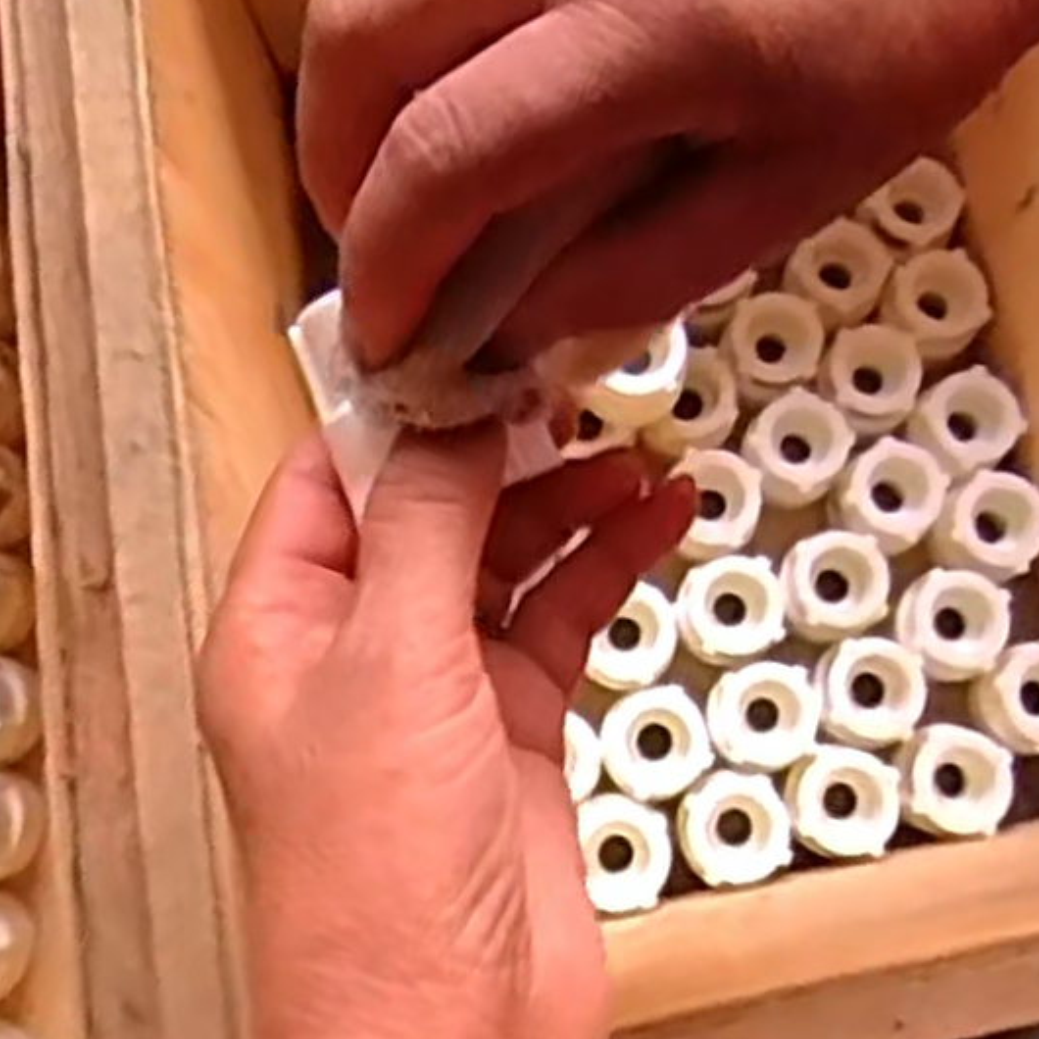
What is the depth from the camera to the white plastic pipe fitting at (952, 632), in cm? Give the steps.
Edges: (893, 624), (1011, 624)
Real size across the view ≈ 4.5 cm
Apparent size = 1011 − 893 = 118 px
Focal length ≈ 1460 px
Depth = focal length × real size ÷ apparent size = 1460 × 4.5 ÷ 118 = 55.7 cm
